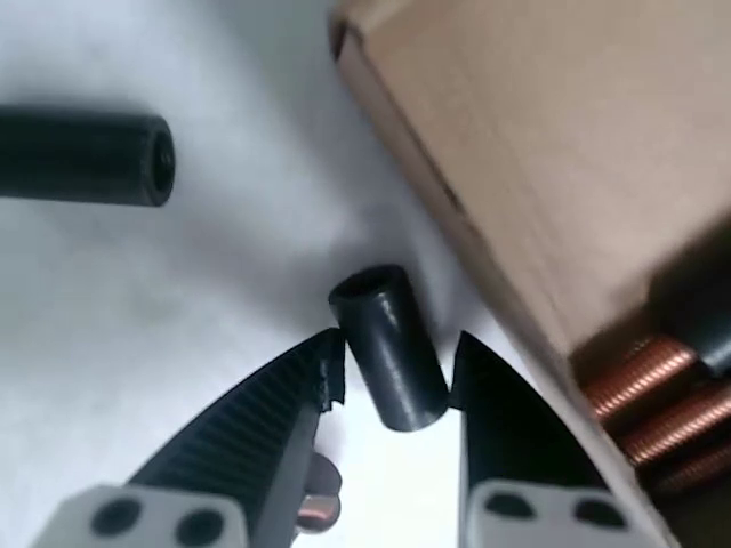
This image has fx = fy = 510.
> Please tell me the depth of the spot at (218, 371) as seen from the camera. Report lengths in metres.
0.120 m.
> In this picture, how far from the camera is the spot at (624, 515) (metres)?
0.075 m.
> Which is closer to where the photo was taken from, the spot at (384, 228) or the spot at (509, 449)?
The spot at (509, 449).
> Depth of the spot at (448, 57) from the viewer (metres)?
0.105 m.
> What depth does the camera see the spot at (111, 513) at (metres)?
0.071 m.
